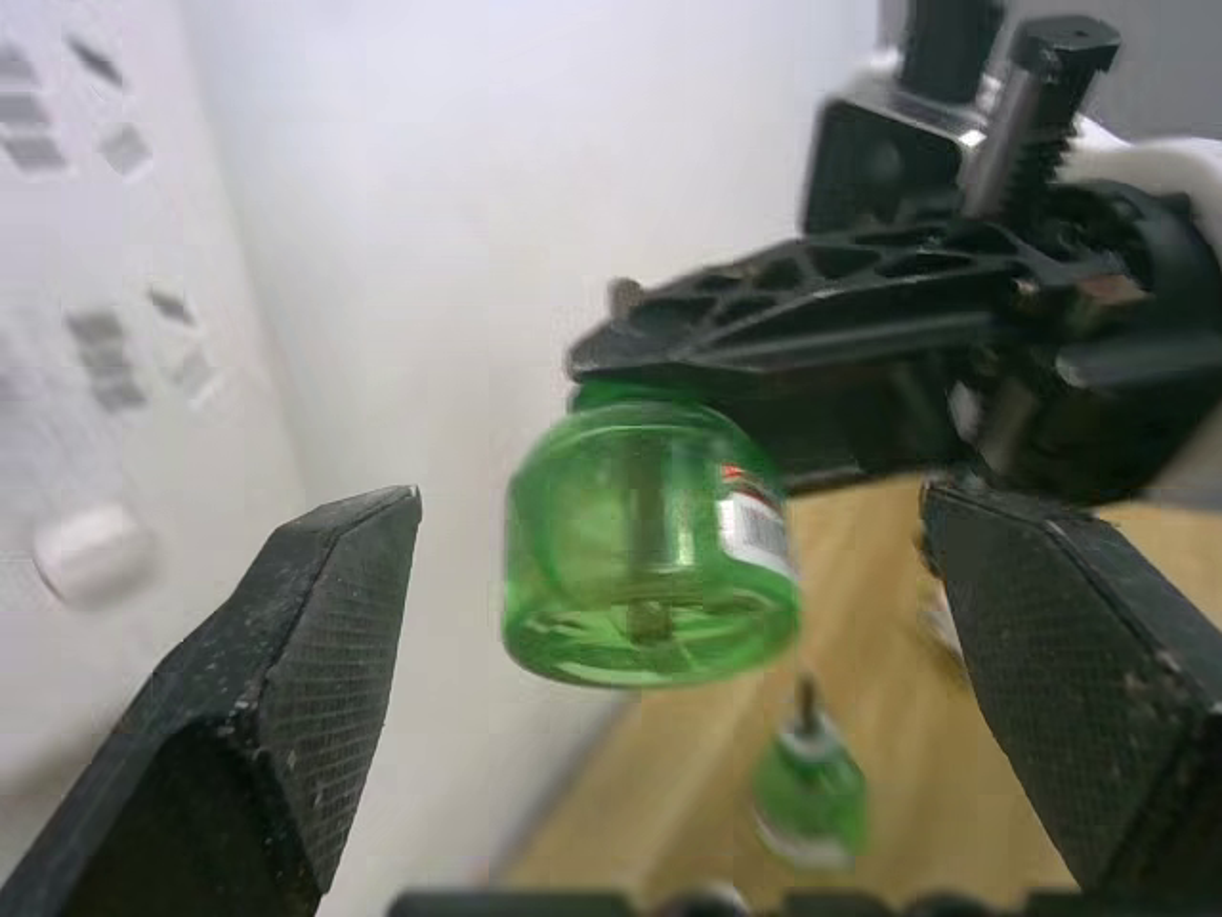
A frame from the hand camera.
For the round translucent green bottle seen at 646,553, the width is 3.8 cm.
